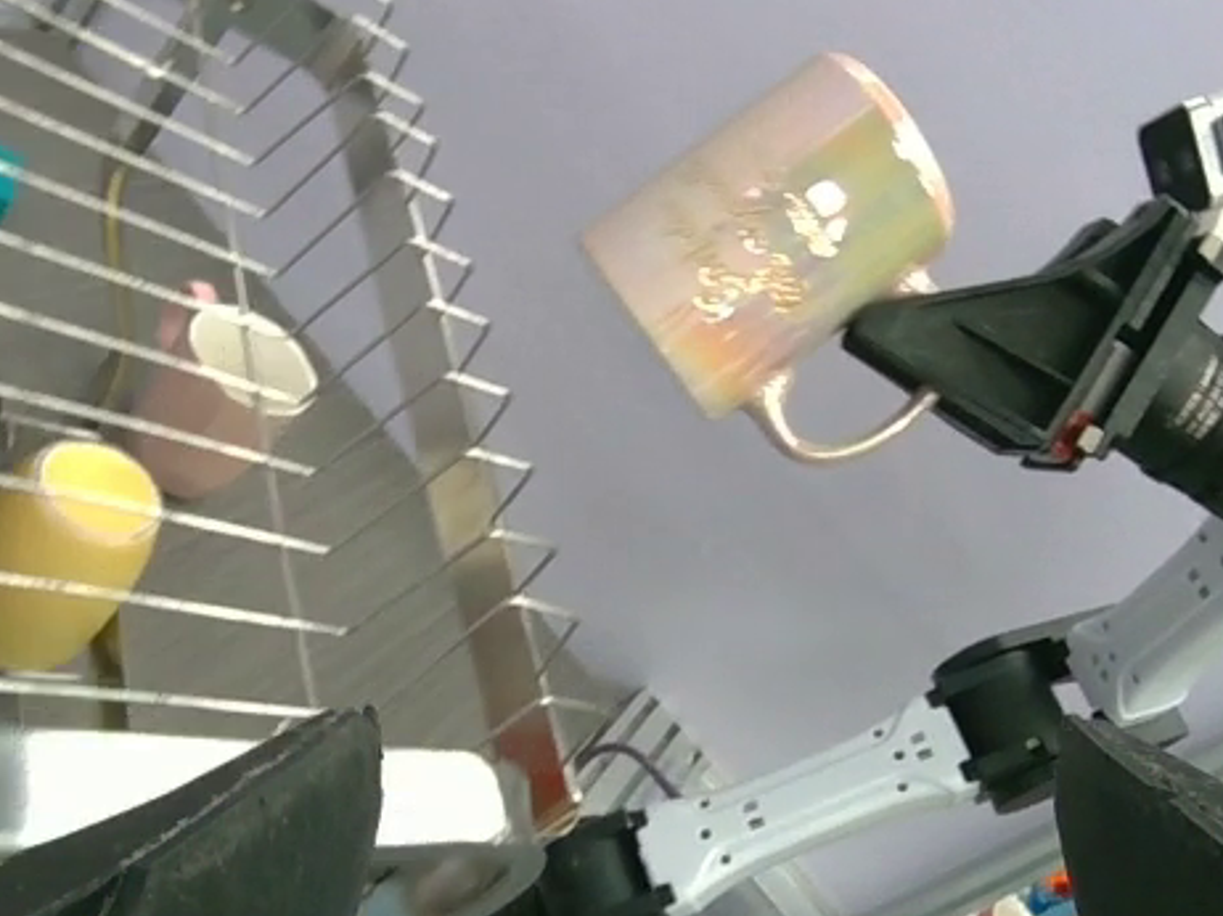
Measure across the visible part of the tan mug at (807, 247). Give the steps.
True size ~ 11.3 cm
Edges: (662, 357), (930, 155)
Size in pixels = sqrt((930 - 662)**2 + (357 - 155)**2) = 336 px
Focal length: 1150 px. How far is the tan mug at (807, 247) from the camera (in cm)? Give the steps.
Distance = focal length * true size / size in pixels = 1150 * 11.3 / 336 = 38.7 cm
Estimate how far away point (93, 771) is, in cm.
17.3
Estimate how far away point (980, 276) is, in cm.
78.0
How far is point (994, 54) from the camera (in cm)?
73.2
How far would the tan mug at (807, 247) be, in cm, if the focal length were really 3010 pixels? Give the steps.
Distance = focal length * true size / size in pixels = 3010 * 11.3 / 336 = 101.2 cm
